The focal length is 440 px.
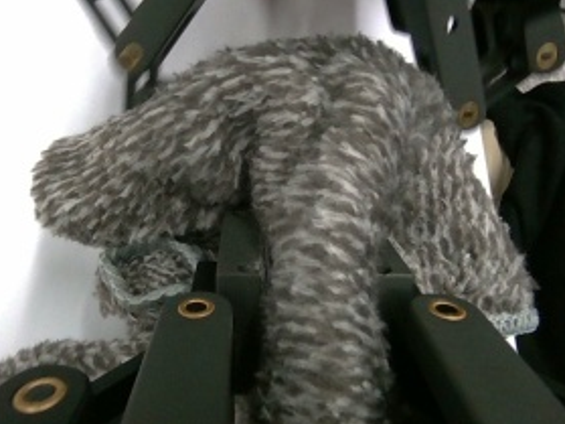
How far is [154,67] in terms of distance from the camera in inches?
4.95

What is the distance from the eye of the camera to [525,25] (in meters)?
0.112

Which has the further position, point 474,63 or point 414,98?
point 474,63

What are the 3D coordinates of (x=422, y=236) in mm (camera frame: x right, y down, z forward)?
(29, 5, 95)

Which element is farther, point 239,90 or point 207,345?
point 239,90

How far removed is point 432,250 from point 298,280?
37mm

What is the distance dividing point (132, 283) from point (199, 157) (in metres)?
0.034

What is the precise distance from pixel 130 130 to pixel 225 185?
0.074ft

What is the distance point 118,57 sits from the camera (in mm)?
117

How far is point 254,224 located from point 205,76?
3.2 centimetres

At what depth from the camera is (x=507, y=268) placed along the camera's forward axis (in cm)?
9.5

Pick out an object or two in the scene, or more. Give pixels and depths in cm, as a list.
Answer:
- sock (312, 260): 7.4 cm

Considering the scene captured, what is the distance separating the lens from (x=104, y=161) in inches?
3.54

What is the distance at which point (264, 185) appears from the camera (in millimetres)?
85

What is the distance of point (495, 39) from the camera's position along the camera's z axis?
0.391 feet

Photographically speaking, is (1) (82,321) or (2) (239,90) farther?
(1) (82,321)

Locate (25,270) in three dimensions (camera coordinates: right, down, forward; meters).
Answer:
(-0.083, 0.019, 0.137)

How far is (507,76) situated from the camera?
12.2 cm
